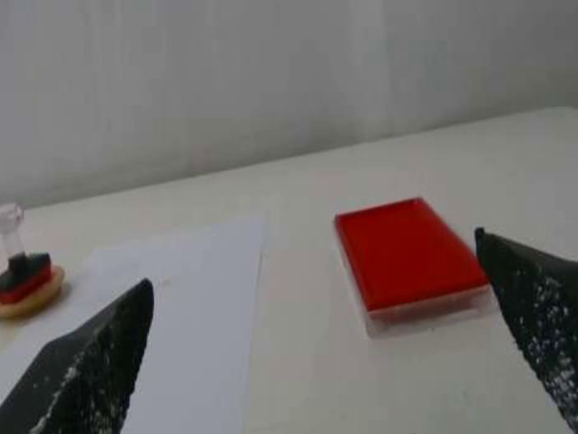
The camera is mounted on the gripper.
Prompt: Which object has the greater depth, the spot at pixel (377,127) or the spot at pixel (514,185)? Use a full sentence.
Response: Looking at the spot at pixel (377,127) and the spot at pixel (514,185), the one further back is the spot at pixel (377,127).

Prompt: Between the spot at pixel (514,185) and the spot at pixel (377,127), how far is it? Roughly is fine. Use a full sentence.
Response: The direct distance between the spot at pixel (377,127) and the spot at pixel (514,185) works out to 0.25 m.

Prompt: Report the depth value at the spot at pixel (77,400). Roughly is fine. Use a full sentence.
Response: By my estimate, the spot at pixel (77,400) is 0.08 m from the camera.

